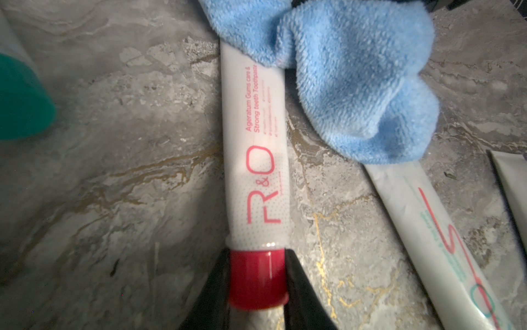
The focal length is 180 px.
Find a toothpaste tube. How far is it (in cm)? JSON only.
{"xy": [253, 84], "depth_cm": 10.6}
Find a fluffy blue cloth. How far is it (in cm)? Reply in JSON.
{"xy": [357, 46], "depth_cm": 9.8}
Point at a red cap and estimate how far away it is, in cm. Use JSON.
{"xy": [258, 288], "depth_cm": 7.4}
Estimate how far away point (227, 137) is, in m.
0.10
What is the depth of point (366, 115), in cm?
10.1
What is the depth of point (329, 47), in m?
0.11
